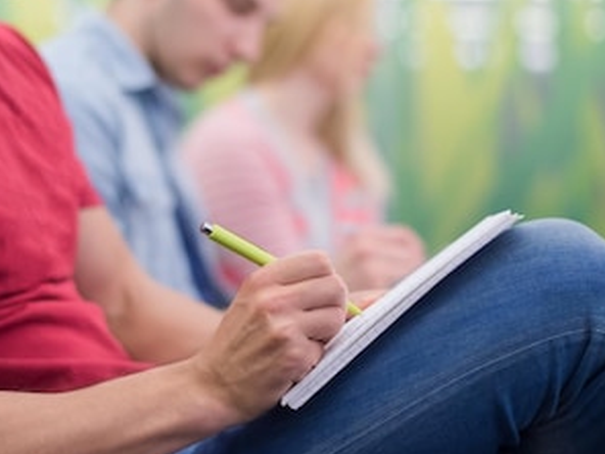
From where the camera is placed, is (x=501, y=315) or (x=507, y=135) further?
(x=507, y=135)

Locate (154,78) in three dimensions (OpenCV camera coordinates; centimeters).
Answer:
(-27, -27, 237)

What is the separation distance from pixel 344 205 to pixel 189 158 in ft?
1.69

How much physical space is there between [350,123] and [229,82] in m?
0.93

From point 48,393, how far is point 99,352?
20 centimetres

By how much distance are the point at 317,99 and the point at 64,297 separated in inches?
78.9

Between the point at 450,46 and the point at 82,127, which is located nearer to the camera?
the point at 82,127

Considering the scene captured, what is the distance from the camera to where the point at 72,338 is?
4.01 ft

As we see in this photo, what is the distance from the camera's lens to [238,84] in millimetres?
4232

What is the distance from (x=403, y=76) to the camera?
4.21m

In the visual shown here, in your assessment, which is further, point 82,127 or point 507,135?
point 507,135

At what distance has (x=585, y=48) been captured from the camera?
4238 mm

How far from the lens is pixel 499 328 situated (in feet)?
3.36

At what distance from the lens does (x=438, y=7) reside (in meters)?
4.21

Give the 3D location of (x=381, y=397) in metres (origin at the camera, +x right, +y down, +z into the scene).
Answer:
(0.06, 0.13, 1.02)

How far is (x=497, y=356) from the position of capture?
1.02m

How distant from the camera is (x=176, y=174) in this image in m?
2.34

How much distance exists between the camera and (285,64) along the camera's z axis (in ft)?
10.4

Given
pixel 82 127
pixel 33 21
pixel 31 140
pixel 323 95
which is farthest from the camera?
pixel 33 21

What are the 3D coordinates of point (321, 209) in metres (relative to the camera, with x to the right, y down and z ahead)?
(0.05, -0.04, 3.14)

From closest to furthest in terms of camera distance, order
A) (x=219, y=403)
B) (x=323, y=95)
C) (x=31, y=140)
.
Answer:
(x=219, y=403), (x=31, y=140), (x=323, y=95)

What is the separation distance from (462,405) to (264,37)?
2215 millimetres

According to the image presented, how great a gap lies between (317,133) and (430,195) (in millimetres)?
909
